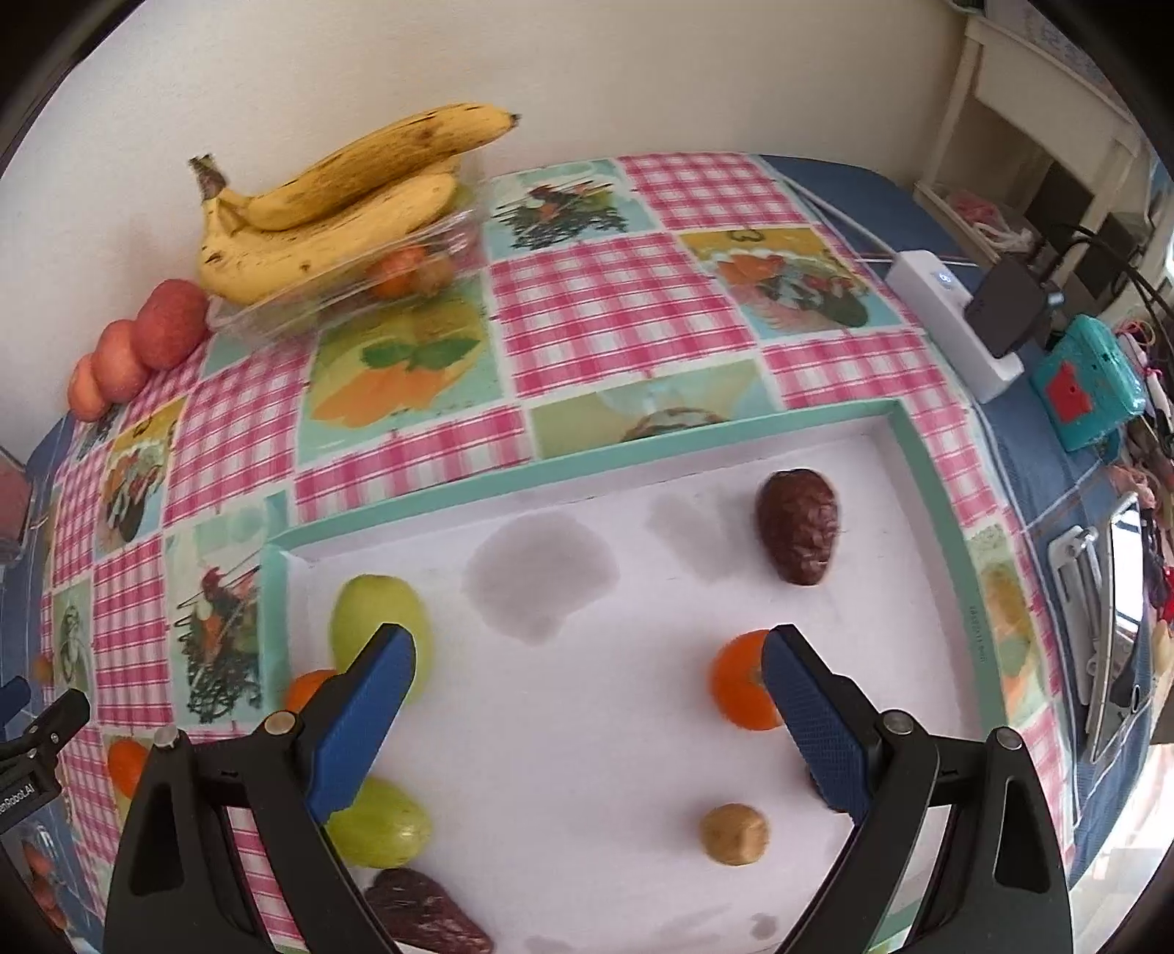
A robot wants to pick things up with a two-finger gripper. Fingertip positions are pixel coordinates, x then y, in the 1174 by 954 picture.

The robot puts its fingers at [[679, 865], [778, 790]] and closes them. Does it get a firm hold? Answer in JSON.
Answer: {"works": true}

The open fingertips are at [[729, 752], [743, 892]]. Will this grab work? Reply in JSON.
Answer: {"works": true}

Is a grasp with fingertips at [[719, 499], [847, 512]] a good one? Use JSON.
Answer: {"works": true}

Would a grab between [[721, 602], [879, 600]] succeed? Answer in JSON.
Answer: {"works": false, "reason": "slips"}

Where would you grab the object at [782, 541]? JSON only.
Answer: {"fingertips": [[728, 537], [845, 537]]}

